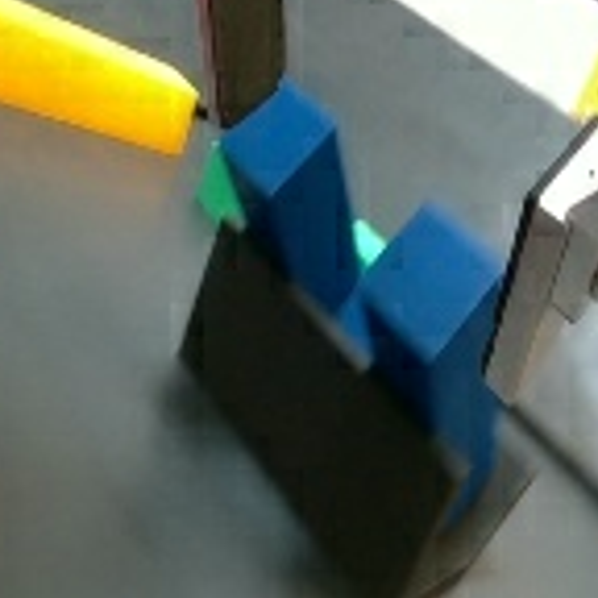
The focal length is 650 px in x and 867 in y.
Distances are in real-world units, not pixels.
As the crow flies, the spot at pixel (330, 284) to the spot at pixel (209, 388) is 5.6 cm.
Of the spot at pixel (72, 222) and the spot at pixel (60, 375), the one nearer the lens is the spot at pixel (60, 375).
The spot at pixel (396, 579) and the spot at pixel (60, 375) sit about 12.2 cm from each other.
The spot at pixel (396, 579) appears at a camera distance of 20.0 cm.
